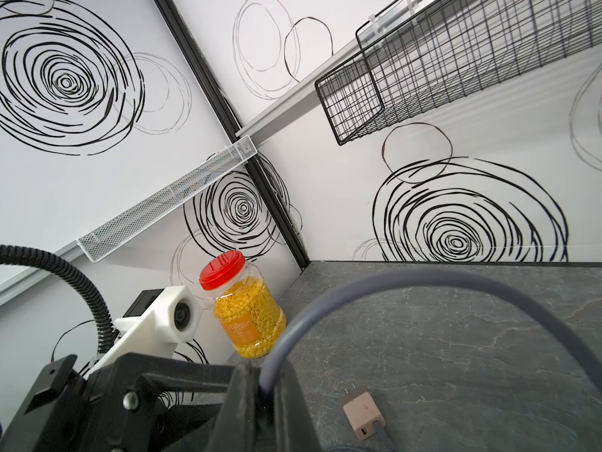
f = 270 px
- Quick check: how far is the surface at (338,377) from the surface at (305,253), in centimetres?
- 46.5 centimetres.
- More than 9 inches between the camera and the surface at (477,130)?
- Yes.
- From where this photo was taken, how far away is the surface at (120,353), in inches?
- 5.9 inches.
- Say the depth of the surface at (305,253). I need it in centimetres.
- 89.6 centimetres.
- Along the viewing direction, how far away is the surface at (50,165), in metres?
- 0.470 metres.
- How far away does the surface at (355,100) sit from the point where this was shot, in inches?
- 19.1 inches.
